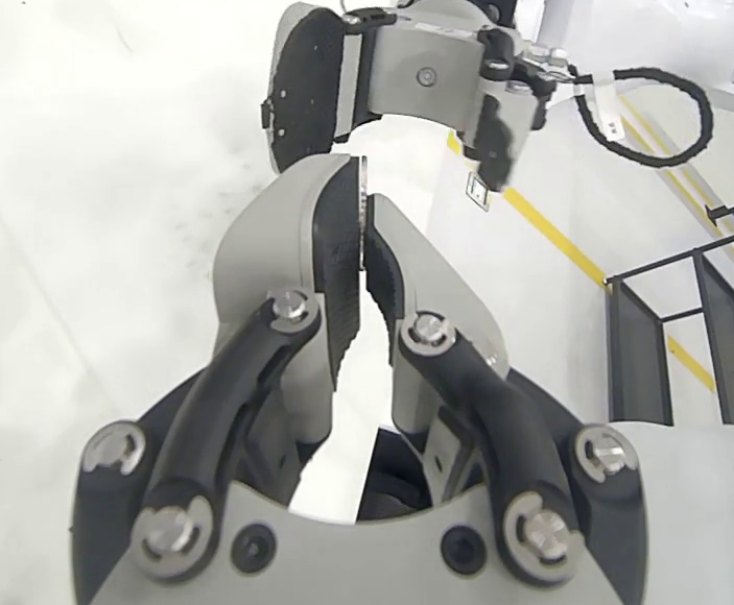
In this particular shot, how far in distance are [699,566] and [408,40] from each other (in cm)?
39.3

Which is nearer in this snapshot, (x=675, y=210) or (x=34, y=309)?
(x=34, y=309)

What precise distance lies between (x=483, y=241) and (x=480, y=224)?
6.7 cm

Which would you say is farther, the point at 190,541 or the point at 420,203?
the point at 420,203

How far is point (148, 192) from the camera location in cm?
30.4

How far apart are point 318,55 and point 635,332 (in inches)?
94.13

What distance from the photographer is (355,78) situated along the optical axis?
0.197 meters

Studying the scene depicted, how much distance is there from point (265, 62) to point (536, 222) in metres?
1.953

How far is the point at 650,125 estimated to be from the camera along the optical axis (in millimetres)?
3437

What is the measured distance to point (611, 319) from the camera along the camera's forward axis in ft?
7.465

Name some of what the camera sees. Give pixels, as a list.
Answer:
- small silver key [362, 208]

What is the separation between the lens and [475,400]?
3.53 inches

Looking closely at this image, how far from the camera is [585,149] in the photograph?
281.0cm

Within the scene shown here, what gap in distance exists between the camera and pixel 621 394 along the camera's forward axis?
2.030 meters

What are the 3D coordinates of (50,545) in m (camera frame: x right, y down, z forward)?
(-0.143, 0.110, 0.240)

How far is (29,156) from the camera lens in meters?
0.261

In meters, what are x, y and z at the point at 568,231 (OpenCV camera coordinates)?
(0.956, -0.334, 2.341)

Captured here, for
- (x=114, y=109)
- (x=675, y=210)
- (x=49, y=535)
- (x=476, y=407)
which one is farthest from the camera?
(x=675, y=210)
